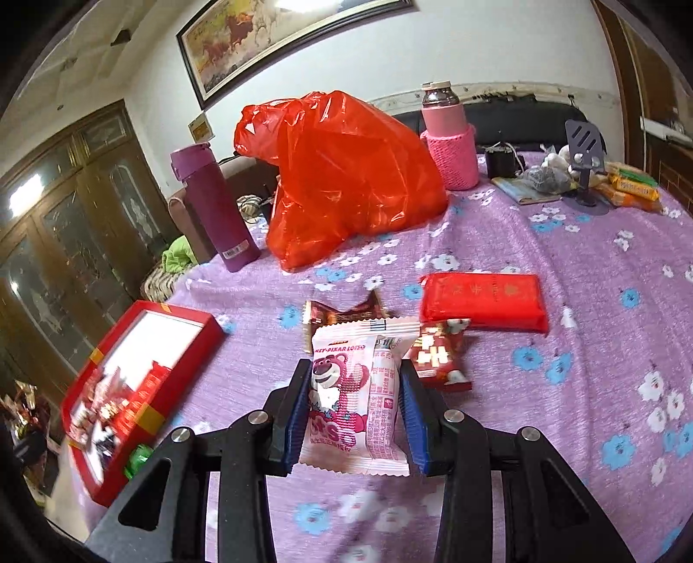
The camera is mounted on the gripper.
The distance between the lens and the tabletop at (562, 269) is 0.190 m.
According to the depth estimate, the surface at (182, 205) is 1.065 m from the camera.
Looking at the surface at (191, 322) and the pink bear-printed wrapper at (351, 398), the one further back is the surface at (191, 322).
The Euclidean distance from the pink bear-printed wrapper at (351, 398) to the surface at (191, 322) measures 0.295 m.
